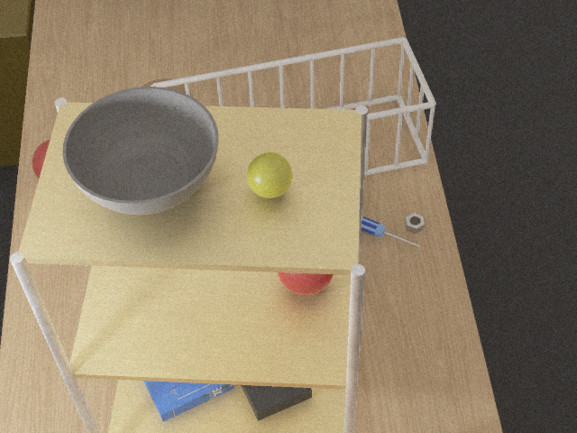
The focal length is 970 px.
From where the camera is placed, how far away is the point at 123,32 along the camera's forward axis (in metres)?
1.74

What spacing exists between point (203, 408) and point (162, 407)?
5.5 centimetres

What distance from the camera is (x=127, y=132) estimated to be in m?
0.95

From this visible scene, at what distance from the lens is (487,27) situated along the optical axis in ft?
8.75

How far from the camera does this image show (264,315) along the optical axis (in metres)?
1.10

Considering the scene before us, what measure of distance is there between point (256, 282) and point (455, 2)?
182.2 centimetres

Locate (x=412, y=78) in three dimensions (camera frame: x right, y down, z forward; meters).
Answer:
(0.193, -0.216, 1.508)

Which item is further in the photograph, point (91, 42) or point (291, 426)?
point (91, 42)

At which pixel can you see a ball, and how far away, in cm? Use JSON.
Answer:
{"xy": [270, 175], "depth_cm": 88.4}

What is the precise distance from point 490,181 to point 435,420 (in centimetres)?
116.6

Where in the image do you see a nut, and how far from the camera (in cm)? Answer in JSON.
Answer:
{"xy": [416, 219], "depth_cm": 145.6}

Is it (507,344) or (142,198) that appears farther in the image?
(507,344)

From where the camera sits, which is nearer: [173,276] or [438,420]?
[173,276]

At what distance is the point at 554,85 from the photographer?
2.53m

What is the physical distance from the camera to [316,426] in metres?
1.25

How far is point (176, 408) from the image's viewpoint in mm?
1250

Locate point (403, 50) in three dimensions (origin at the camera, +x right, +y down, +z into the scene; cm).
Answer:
(18.1, -26.2, 152.4)

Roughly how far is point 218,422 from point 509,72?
1603 mm

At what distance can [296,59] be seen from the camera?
1.49 m

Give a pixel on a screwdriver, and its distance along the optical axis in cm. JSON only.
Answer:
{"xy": [378, 229], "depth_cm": 143.1}

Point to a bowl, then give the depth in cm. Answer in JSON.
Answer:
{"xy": [141, 149], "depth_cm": 95.1}
